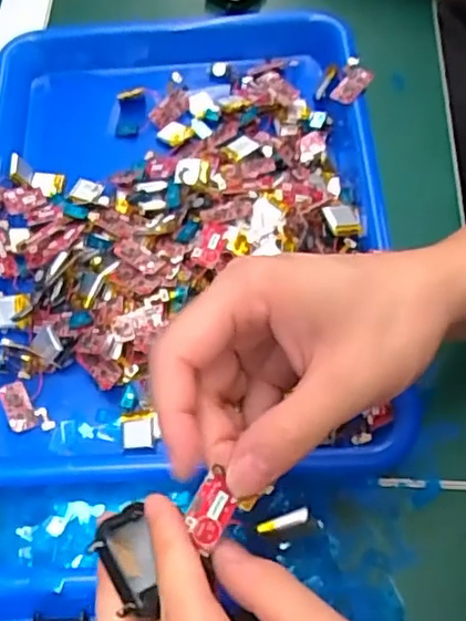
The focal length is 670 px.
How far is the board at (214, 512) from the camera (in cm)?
24.3
